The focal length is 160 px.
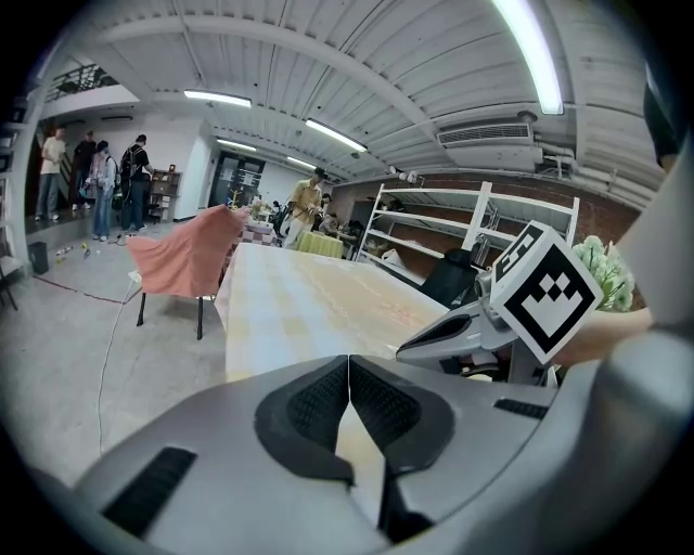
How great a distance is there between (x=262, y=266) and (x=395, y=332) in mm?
311

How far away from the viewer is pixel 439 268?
153.6cm

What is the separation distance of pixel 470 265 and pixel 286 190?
5.675 meters

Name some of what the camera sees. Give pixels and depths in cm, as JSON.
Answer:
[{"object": "long table", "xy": [293, 309], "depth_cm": 23.6}]

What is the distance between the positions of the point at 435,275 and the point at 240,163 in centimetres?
641.5

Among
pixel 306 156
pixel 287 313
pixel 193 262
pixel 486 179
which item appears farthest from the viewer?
pixel 306 156

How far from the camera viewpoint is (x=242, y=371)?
4.55 inches

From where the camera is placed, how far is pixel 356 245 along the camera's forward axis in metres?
4.011

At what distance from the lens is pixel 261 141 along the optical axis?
366.6cm

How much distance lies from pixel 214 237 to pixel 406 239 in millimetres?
3025

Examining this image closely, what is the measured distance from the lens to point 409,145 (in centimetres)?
252.8

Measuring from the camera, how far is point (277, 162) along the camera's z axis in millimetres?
4567

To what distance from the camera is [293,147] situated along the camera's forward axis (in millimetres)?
4021

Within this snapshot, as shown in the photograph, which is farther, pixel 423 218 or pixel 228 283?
pixel 423 218

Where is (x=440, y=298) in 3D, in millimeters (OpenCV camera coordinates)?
(857, 204, 1362)

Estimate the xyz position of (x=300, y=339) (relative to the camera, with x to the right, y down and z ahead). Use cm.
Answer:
(-5.3, 7.5, 18.2)

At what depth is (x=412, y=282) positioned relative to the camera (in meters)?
2.287

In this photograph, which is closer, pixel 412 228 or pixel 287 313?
pixel 287 313
